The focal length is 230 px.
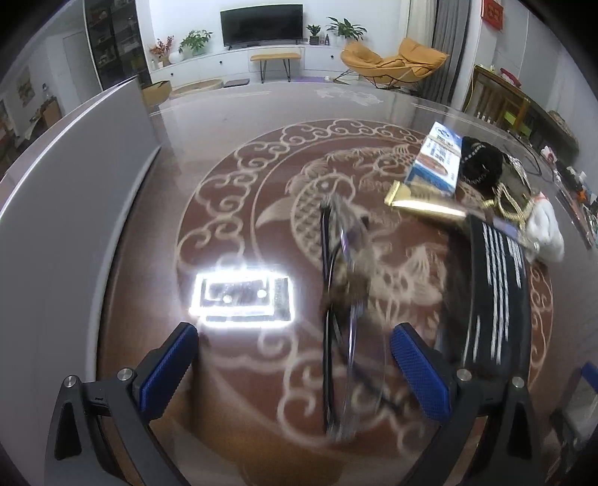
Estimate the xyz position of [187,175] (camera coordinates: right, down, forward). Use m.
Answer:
(-0.100, -0.079, 0.192)

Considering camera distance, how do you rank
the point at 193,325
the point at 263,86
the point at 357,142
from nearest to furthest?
1. the point at 193,325
2. the point at 357,142
3. the point at 263,86

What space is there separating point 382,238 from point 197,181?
0.531 ft

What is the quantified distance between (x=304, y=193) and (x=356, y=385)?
0.139 m

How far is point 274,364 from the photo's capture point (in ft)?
0.360

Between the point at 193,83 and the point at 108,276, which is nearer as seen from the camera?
the point at 108,276

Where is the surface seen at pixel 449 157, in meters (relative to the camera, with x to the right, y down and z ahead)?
(0.156, -0.102, 0.176)

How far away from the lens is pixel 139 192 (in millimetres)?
185

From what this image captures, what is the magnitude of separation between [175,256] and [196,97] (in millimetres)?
385

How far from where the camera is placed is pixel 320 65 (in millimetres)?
1827

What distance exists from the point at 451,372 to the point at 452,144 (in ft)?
0.816

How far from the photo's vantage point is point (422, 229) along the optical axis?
0.512 ft

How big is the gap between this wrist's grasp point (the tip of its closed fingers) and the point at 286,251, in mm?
43

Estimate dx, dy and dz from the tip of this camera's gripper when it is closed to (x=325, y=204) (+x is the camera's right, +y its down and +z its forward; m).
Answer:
(0.024, -0.075, 0.034)

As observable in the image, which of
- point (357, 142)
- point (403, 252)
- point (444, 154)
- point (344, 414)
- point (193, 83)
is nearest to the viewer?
point (344, 414)

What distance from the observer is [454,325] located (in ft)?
0.380

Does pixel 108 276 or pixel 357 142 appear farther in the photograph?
pixel 357 142

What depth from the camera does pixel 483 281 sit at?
0.301 ft

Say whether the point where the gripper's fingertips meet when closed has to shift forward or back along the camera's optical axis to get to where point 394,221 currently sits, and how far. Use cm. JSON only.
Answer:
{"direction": "forward", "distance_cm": 2.9}

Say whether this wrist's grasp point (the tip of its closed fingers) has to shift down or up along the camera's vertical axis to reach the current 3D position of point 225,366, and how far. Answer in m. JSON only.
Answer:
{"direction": "down", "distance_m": 0.021}

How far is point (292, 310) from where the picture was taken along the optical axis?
12.5cm

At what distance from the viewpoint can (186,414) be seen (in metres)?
0.093

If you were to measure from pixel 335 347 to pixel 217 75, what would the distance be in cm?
288.7

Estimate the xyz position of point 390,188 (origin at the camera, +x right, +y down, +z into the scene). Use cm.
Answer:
(8.4, -6.1, 18.0)

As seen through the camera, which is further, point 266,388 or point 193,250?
point 193,250

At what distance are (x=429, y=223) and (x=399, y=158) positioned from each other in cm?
9.0

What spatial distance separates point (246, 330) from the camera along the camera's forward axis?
0.391 feet
